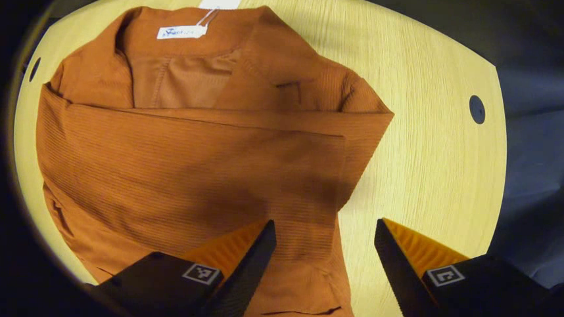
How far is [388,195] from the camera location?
0.671 ft

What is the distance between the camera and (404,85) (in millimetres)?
199

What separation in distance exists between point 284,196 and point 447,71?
0.946 ft

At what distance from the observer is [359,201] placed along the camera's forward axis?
7.91 inches

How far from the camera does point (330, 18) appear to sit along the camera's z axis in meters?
0.181

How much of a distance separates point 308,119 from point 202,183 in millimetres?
114

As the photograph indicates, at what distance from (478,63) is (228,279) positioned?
17.95 inches

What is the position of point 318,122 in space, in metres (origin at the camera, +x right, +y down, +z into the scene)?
(0.032, -0.037, 0.182)

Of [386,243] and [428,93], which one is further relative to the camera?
[428,93]

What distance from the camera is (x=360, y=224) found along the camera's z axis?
20.4cm

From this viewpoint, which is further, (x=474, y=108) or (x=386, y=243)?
(x=474, y=108)

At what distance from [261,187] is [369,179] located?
108 millimetres

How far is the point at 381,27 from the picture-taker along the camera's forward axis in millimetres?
187

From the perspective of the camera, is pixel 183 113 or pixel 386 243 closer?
pixel 386 243

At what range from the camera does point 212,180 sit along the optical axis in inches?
6.93

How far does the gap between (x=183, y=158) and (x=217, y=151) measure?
0.034 meters

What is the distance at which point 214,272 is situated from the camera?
8.1cm

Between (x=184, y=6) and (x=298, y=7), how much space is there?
139mm

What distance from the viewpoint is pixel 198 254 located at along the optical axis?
0.103m

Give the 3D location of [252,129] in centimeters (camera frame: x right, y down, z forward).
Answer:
(-2.6, -2.7, 17.8)

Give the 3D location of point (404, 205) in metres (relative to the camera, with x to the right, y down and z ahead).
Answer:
(0.138, 0.066, 0.208)
